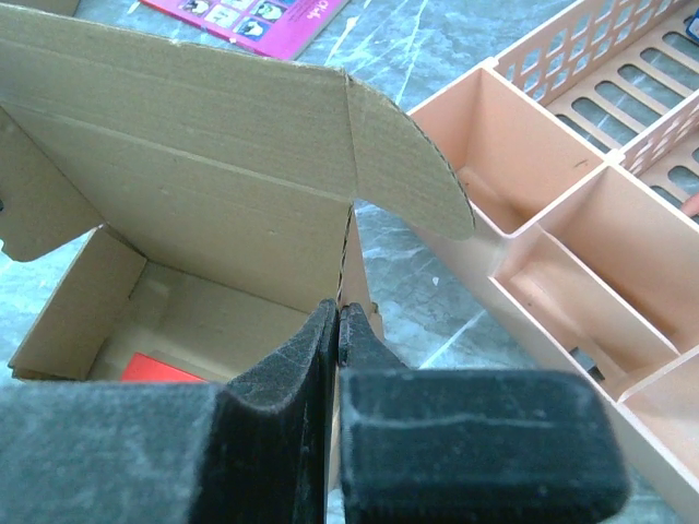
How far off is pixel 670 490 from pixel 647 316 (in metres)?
0.086

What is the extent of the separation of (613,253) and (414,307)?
0.114 metres

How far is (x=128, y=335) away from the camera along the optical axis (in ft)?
0.918

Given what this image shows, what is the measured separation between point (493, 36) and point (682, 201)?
0.629ft

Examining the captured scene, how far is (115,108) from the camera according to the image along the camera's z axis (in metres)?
0.161

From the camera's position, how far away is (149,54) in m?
0.135

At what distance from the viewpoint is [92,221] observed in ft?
0.809

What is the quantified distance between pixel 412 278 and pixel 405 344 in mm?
42

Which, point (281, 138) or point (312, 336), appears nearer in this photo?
point (312, 336)

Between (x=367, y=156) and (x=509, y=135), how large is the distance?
143 millimetres

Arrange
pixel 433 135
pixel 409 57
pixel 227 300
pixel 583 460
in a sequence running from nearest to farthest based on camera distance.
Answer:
pixel 583 460, pixel 433 135, pixel 227 300, pixel 409 57

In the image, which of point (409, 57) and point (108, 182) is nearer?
point (108, 182)

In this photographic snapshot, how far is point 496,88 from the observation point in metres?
0.224

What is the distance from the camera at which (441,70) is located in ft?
1.120

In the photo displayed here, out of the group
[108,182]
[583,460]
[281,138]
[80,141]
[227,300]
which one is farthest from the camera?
[227,300]

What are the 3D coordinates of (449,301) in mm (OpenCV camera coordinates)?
(57, 27, 266)

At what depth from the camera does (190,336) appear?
0.274 m

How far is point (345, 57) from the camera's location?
360mm

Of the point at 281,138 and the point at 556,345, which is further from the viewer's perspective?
the point at 556,345

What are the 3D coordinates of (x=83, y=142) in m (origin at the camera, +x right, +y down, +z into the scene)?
(-0.121, -0.052, 0.188)

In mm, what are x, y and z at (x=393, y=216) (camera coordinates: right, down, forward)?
(25, -29, 294)

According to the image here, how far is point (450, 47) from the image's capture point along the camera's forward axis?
35.0cm

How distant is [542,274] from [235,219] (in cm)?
16.5
